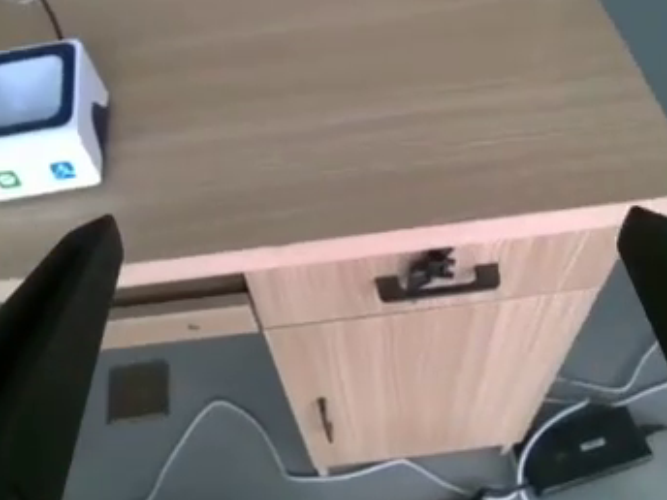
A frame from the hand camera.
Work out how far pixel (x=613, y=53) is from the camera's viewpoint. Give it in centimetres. ~57.2 cm
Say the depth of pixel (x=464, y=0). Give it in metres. ~0.619 m
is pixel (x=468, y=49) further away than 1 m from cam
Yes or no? no
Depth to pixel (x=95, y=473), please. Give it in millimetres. ~1069 mm
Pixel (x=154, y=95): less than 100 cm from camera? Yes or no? yes
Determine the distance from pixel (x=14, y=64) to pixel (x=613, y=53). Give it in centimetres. ~51.6 cm
